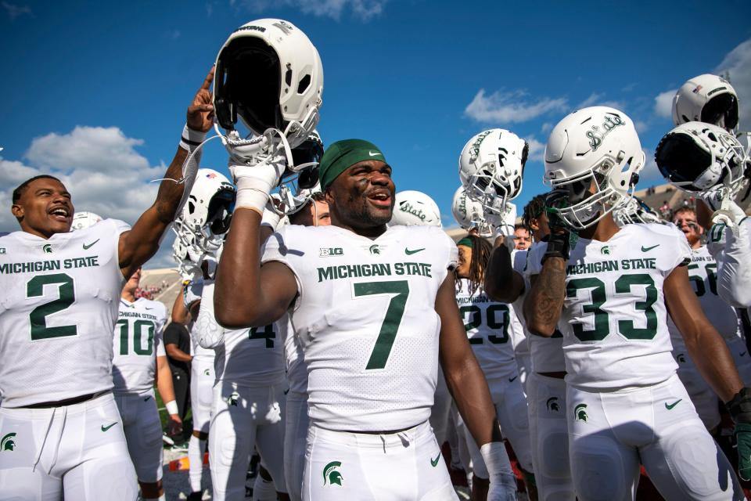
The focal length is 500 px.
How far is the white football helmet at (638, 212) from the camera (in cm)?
374.2
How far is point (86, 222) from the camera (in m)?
5.340
